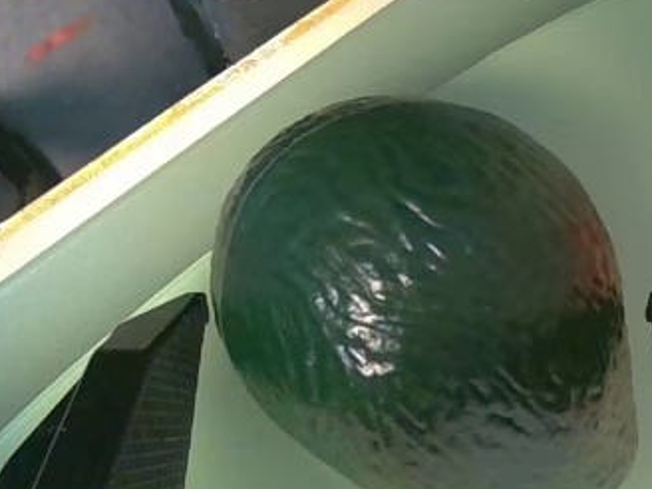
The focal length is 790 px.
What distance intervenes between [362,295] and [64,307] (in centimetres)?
6.8

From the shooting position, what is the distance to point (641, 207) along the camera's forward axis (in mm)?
170

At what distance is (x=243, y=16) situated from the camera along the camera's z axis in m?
0.413

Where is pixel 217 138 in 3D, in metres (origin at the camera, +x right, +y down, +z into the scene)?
(-0.020, -0.020, 0.150)

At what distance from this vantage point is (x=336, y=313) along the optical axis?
104mm

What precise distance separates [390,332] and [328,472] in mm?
65

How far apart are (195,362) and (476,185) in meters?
0.051

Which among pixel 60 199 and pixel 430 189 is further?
pixel 60 199

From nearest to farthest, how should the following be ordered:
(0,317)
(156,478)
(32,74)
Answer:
(156,478) < (0,317) < (32,74)

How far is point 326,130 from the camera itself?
0.369ft

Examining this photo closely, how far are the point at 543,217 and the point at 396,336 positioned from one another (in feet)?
0.093

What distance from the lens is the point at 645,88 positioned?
6.64 inches

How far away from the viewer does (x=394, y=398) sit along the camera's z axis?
0.104 meters

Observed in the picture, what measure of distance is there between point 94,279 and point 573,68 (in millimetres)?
107

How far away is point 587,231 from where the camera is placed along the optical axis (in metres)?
0.118

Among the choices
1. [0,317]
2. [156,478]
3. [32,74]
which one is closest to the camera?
[156,478]

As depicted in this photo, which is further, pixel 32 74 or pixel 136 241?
pixel 32 74

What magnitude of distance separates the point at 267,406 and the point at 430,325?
3.1cm

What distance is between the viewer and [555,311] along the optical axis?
0.108m

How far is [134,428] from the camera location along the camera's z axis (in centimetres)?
9.3

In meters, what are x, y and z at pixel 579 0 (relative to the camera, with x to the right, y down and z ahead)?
(0.055, -0.053, 0.169)

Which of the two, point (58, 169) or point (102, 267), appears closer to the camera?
point (102, 267)

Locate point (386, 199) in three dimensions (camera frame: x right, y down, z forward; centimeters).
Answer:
(0.8, -0.6, 10.5)
